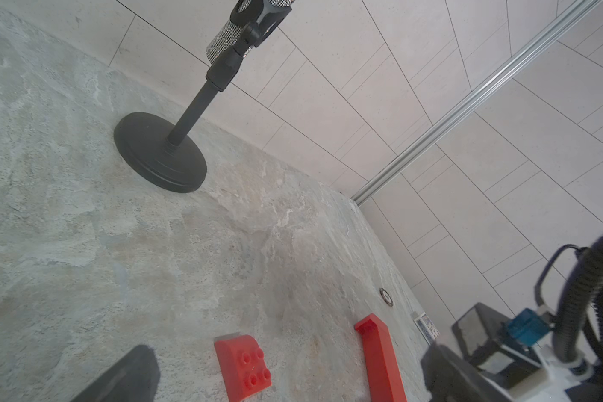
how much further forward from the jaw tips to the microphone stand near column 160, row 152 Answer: 9.3 in
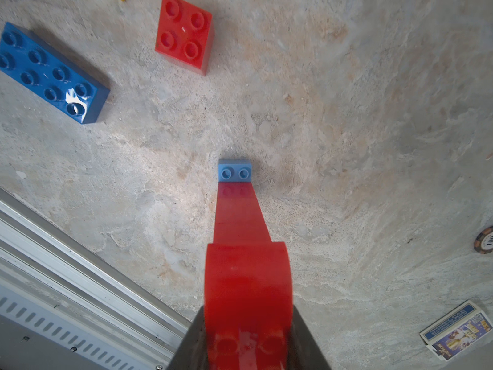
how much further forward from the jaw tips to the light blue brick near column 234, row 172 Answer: 4.8 in
